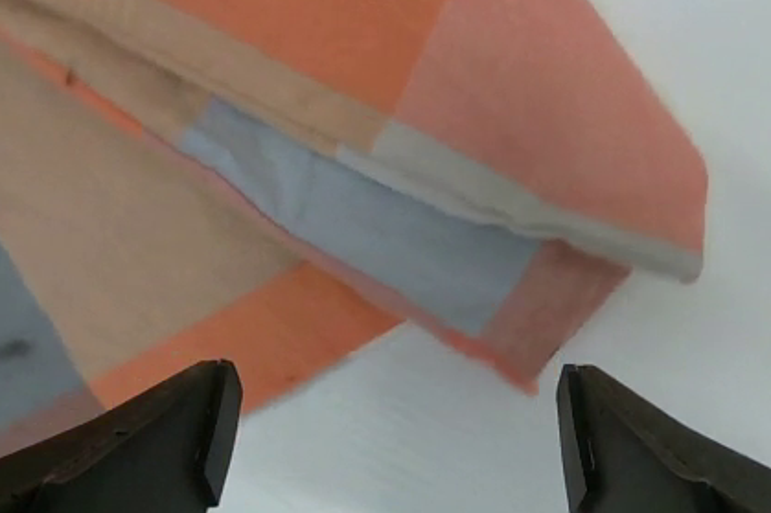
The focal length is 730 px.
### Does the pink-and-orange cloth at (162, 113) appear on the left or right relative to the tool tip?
I'd say left.

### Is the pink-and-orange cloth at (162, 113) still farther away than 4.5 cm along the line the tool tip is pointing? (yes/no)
yes

